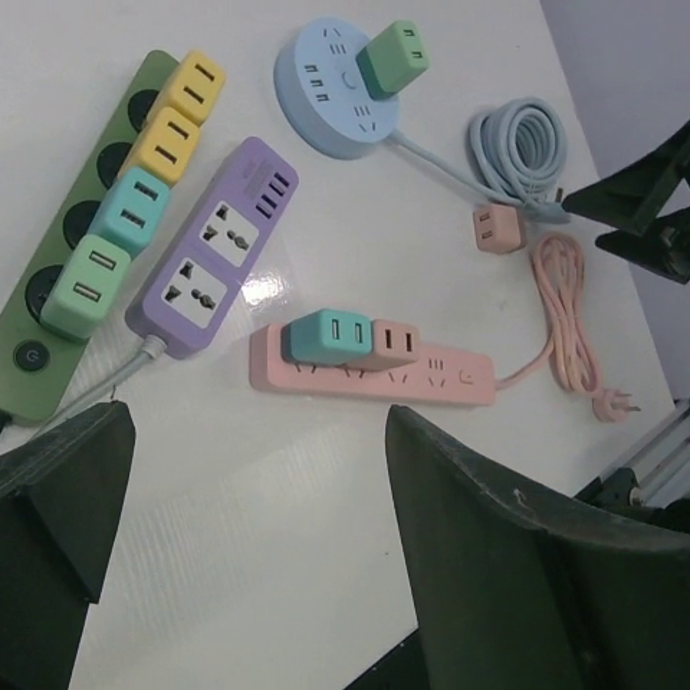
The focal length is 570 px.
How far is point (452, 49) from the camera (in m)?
0.582
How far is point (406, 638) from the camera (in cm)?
41.9
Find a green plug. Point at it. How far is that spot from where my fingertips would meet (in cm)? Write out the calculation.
Where the fingertips would meet: at (256, 411), depth ~ 15.0 cm
Green plug: at (393, 61), depth ~ 43.0 cm
Ahead = object depth - fingertip depth = 43.0 - 15.0 = 28.0 cm
Right of the fingertips ~ 9.6 cm
Down from the fingertips ~ -23.9 cm
Straight-line distance = sqrt(ahead**2 + right**2 + down**2) = sqrt(28.0**2 + 9.6**2 + (-23.9)**2) = 38.0 cm
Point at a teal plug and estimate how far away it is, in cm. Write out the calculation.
Position in the image: (327, 337)
Opposite edges: (282, 337), (371, 337)
Size in pixels = 371 - 282 = 89 px
Actual size ~ 5.7 cm
Distance = focal length * actual size / size in pixels = 570 * 5.7 / 89 = 36.5 cm
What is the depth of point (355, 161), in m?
0.476
